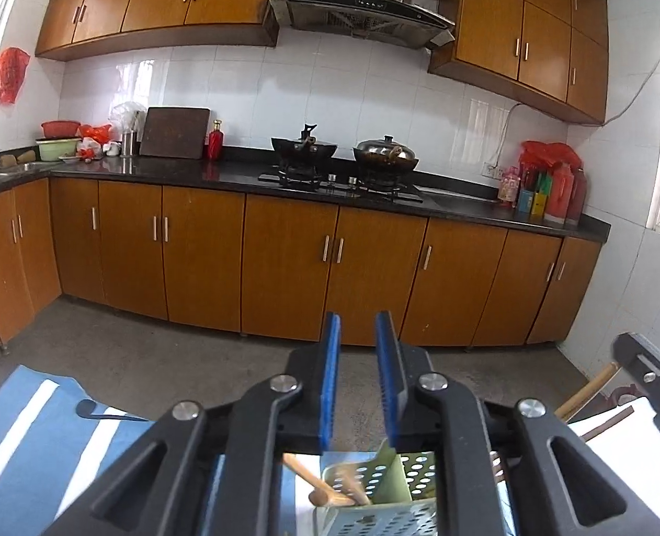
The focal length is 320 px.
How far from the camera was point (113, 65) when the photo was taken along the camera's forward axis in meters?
1.41

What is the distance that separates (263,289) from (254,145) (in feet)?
2.72

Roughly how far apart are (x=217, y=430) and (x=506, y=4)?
1.91m

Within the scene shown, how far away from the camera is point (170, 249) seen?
1288 mm

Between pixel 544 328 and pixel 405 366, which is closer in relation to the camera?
pixel 405 366

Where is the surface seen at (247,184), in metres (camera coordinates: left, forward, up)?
(0.327, 1.204, 0.322)

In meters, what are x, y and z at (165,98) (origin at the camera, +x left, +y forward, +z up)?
(1.004, 1.528, 0.968)

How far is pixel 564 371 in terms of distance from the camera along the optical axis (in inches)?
56.89

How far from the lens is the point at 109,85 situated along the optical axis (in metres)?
1.46

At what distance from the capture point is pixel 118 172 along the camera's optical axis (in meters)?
1.18

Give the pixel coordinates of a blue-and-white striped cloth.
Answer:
(46, 451)

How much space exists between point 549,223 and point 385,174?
0.96m

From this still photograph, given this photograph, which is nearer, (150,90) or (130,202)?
(130,202)

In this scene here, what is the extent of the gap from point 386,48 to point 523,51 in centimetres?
76.0

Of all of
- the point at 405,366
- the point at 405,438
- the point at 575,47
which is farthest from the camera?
the point at 575,47

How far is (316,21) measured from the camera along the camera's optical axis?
1271mm

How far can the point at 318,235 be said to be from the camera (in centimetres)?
128.8

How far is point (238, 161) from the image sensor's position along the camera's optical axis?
163.8 cm

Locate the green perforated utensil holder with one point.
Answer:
[379,503]
